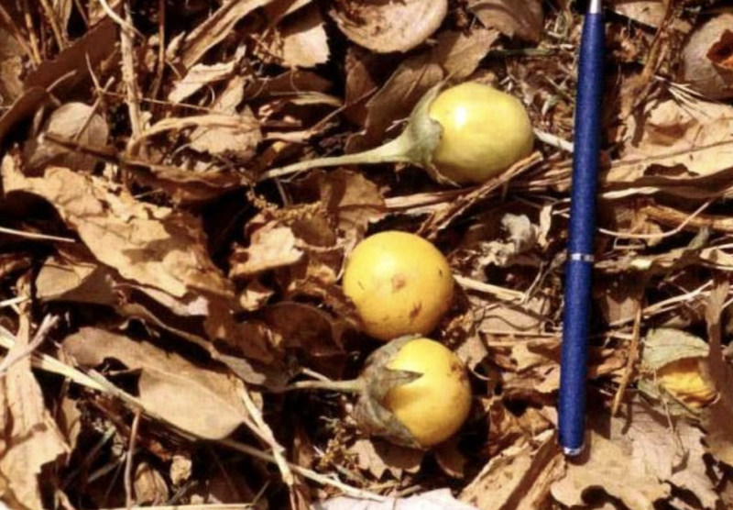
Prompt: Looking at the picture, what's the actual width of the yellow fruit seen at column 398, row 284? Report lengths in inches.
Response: 1.2 inches

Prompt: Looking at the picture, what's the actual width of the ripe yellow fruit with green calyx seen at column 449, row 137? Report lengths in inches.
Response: 1.1 inches

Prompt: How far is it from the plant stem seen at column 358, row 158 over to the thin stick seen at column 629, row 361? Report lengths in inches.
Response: 3.8 inches

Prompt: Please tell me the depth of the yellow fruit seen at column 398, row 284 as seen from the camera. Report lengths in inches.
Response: 16.4 inches

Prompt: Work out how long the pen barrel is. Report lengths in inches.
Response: 4.9 inches

